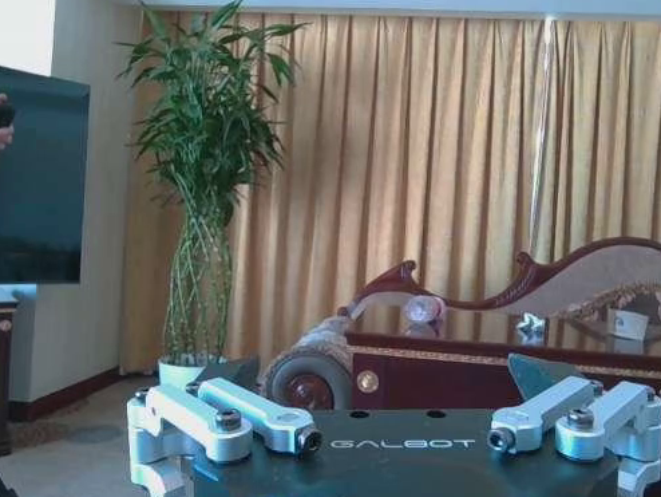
Input: Which has more distance from the camera: the surface at (220, 205) or the surface at (151, 367)?
Output: The surface at (151, 367).
Input: how much farther is the surface at (304, 320) compared to the surface at (585, 271)
Output: 0.78m.
Input: If I'm looking through this camera, how far away is the surface at (422, 393)?
Output: 1.03m.
Input: How far does the surface at (485, 86) lie from the point of view of this shot?
Output: 3.04m.
Input: distance from camera to the surface at (474, 227)?
Output: 3.05m.
Input: Judging from the image, how far is the surface at (151, 367) from the surface at (485, 86)?
Output: 2.69m.
Input: what is distance between the surface at (474, 227) and the surface at (585, 271)
Output: 0.75m.
